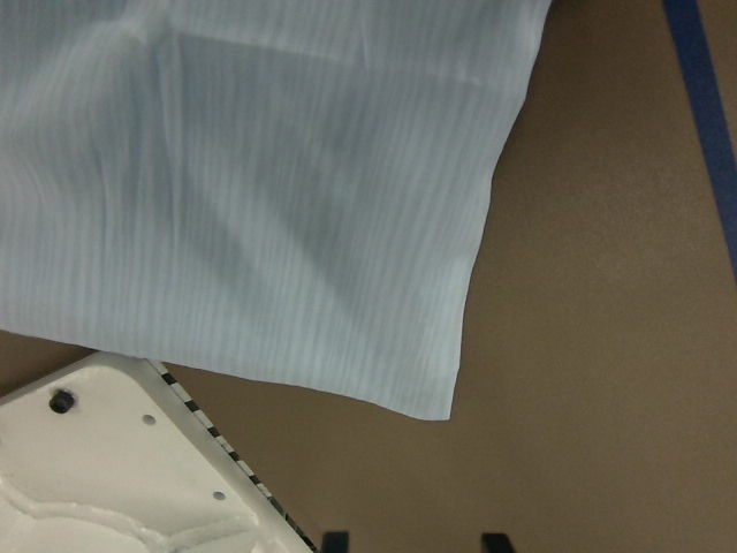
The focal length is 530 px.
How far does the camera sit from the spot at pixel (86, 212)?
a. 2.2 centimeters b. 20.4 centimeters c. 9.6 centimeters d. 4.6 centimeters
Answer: b
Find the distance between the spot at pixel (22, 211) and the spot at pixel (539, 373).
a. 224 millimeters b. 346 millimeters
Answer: a
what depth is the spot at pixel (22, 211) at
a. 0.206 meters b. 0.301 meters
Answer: a
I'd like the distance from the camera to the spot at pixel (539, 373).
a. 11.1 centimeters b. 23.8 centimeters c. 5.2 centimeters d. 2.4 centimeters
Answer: b
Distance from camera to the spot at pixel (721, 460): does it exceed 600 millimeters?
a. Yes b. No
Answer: b
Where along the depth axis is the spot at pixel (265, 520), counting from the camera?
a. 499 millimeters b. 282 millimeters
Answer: b
